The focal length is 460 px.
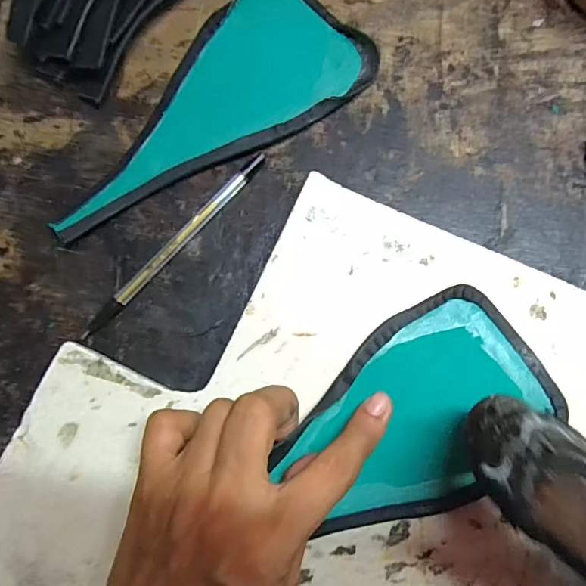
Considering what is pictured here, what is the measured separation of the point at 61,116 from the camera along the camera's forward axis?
29.1 centimetres

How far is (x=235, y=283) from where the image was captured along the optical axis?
262 millimetres

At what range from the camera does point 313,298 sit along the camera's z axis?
235 mm

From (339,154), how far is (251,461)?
0.181 meters

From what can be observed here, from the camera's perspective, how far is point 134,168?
0.904ft

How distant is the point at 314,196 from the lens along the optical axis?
244 millimetres

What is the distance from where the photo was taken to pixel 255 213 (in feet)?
0.885

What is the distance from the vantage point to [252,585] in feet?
0.553

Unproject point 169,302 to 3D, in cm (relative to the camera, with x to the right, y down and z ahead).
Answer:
(-7.0, 0.5, 26.3)

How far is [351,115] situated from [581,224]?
14.7 cm

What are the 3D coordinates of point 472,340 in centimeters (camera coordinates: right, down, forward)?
(8.9, 2.4, 22.0)

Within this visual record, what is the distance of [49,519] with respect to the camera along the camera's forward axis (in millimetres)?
223

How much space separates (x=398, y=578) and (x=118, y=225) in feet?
0.782

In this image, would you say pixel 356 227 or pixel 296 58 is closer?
pixel 356 227

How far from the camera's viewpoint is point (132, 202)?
0.901ft

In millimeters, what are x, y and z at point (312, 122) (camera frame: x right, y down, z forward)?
(12, -101, 274)

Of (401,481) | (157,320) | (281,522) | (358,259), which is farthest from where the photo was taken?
(157,320)

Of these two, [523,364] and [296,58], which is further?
[296,58]

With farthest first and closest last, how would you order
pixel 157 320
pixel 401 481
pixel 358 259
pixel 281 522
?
pixel 157 320 → pixel 358 259 → pixel 401 481 → pixel 281 522

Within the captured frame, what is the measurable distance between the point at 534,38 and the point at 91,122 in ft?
0.902

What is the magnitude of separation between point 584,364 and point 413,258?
0.325ft

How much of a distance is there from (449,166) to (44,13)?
0.814 feet

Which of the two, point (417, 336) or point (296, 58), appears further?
point (296, 58)
